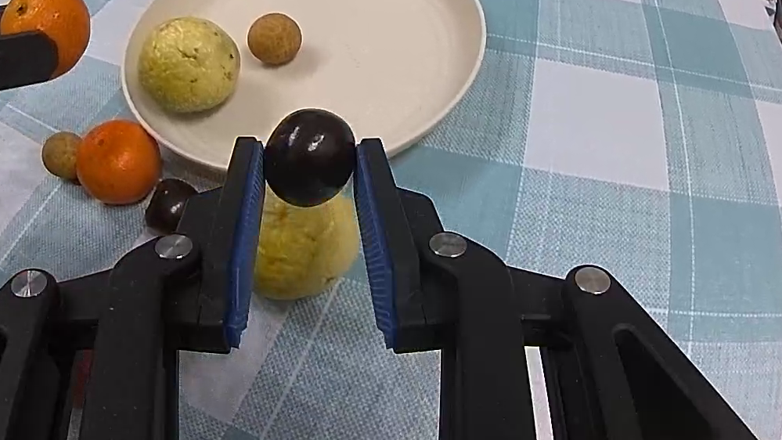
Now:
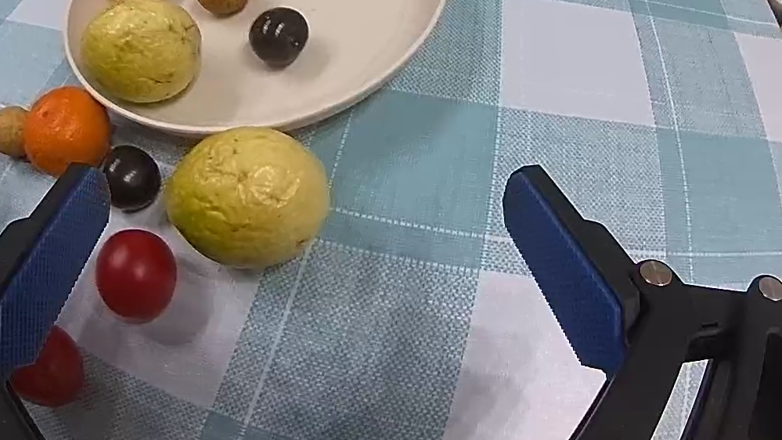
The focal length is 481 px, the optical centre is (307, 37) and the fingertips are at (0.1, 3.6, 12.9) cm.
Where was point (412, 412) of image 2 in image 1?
out of view
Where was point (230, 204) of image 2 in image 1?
[269, 239]
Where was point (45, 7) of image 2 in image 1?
[101, 40]
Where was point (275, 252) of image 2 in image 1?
[306, 286]
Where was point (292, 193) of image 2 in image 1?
[326, 234]
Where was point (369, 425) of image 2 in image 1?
out of view
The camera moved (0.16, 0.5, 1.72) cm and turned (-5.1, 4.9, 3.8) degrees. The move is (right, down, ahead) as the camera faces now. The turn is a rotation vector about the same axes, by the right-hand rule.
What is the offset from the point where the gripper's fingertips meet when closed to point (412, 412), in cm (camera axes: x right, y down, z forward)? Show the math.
In image 1: out of view, so can't triangulate
Estimated depth ~ 11.8 cm
Right of the camera ~ 3.4 cm
Down from the camera ~ 12.2 cm
From the fingertips = (right, down, depth) - fingertips = (3.4, 12.2, 11.8) - (0.1, 3.6, 12.9) = (3.3, 8.6, -1.1) cm
Between the fingers? no
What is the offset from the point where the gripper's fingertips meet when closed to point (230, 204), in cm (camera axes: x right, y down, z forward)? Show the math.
In image 1: (269, 239)
Lens distortion: too large to triangulate
Estimated depth ~ 13.5 cm
Right of the camera ~ -2.3 cm
Down from the camera ~ 4.9 cm
From the fingertips = (right, down, depth) - fingertips = (-2.3, 4.9, 13.5) - (0.1, 3.6, 12.9) = (-2.4, 1.3, 0.6) cm
Between the fingers? maybe
